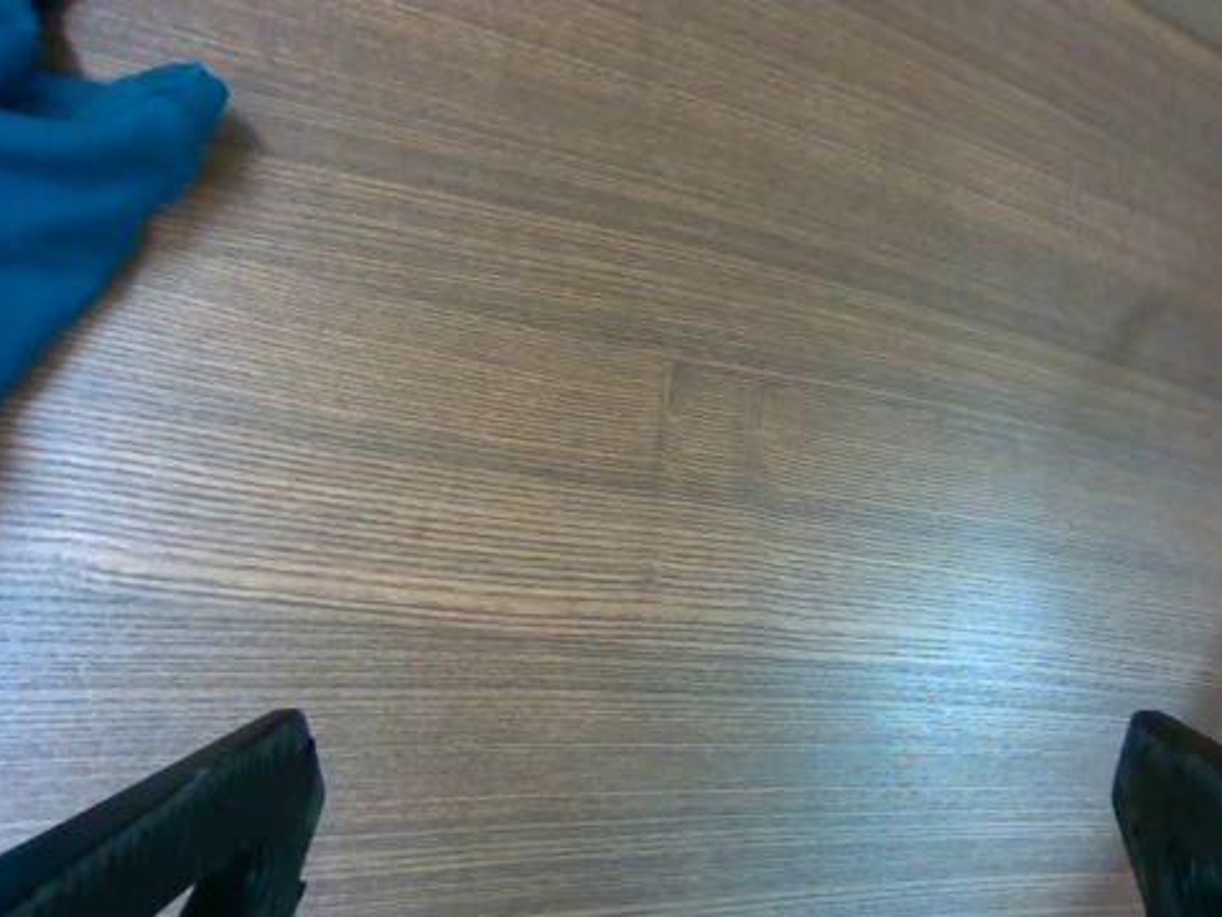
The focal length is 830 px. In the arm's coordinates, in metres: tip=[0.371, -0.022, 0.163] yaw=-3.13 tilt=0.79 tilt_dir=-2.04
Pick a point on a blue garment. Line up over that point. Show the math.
Blue garment: pixel (52, 154)
Spot straight below the gripper: (476, 688)
Error right in the picture ≈ -0.116 m
Error up in the picture ≈ 0.128 m
Picture right, in the arm's axes = (cos(yaw), sin(yaw)) = (cos(-3.13), sin(-3.13)) = (-1.000, -0.012)
Picture up, in the arm's axes = (-sin(yaw), cos(yaw)) = (0.012, -1.000)
Move = error right · picture right + error up · picture up = -0.116 · (-1.000, -0.012) + 0.128 · (0.012, -1.000) = (0.118, -0.127) m
New position = tip + move = (0.371, -0.022) + (0.118, -0.127) = (0.489, -0.149) m
Length of the move = √(0.118² + (-0.127)²) = 0.173 m
Lined up already (within 0.02 m)? 0.173 ≥ 0.02, so no
